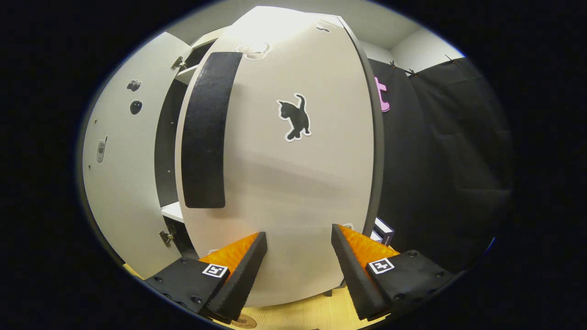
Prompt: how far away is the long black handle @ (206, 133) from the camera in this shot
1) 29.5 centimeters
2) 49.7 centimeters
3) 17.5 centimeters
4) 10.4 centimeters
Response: 4

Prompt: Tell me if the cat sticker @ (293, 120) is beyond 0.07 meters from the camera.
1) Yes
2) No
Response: 1

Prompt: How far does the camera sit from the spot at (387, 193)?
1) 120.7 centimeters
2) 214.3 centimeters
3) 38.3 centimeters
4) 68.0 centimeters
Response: 4

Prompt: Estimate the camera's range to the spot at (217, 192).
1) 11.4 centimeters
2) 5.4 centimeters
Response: 1

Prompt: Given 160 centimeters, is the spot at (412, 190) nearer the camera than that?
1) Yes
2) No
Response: 1

